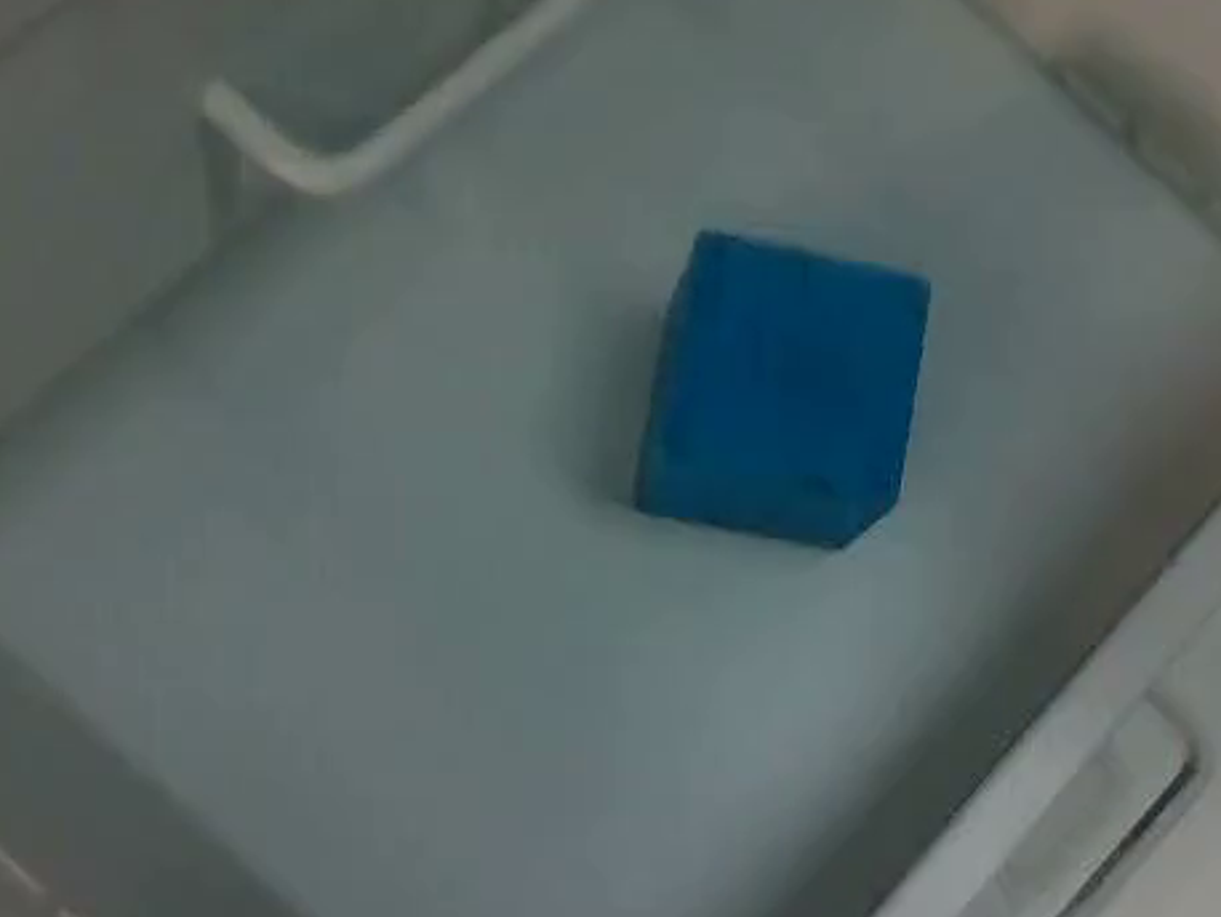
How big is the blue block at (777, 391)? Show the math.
Real size ≈ 5.2 cm
Endpoints: (660, 368), (909, 417)
Apparent size = √((909 − 660)² + (417 − 368)²) = 254 px
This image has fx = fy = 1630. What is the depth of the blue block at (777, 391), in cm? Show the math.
Distance = focal length × real size ÷ apparent size = 1630 × 5.2 ÷ 254 = 33.4 cm
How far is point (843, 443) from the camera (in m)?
0.325
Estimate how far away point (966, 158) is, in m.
0.409
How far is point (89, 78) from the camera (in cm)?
23.1
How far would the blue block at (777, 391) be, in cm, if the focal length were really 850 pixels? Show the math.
Distance = focal length × real size ÷ apparent size = 850 × 5.2 ÷ 254 = 17.4 cm
